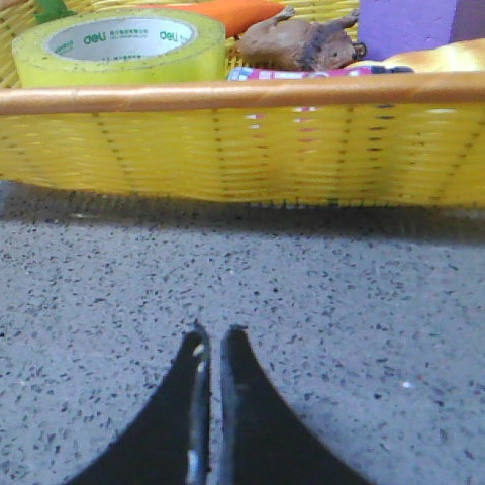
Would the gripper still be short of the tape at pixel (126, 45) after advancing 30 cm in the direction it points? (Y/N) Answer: N.
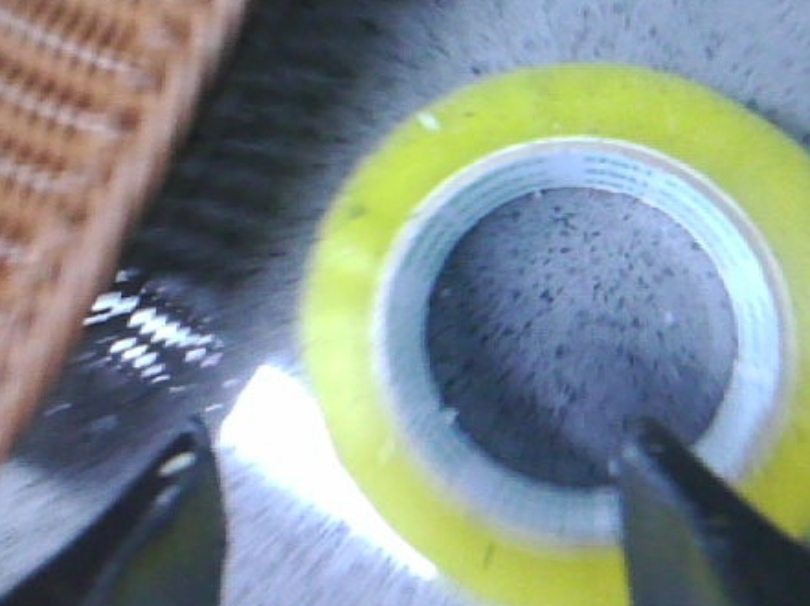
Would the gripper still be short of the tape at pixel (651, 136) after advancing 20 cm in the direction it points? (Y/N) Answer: N.
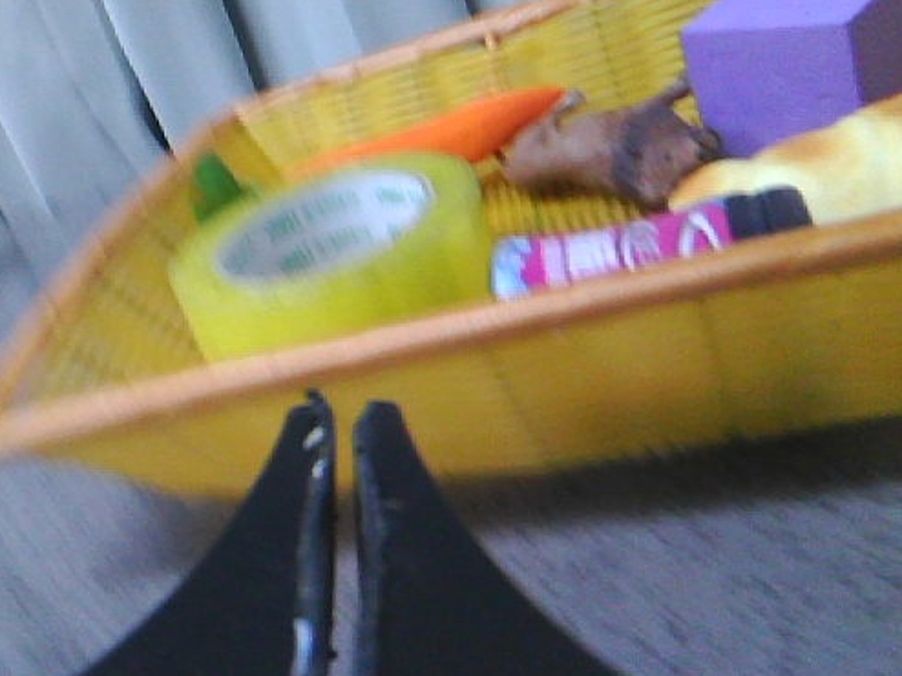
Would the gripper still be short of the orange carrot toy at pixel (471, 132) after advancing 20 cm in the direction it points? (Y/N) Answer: Y.
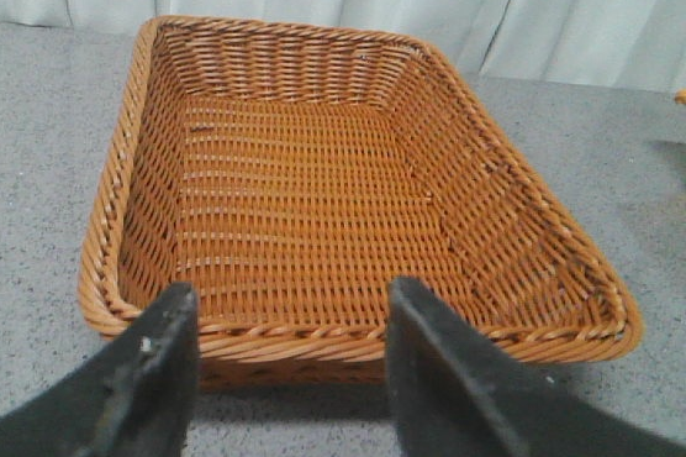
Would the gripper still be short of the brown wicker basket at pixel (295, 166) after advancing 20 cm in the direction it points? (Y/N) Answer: Y.
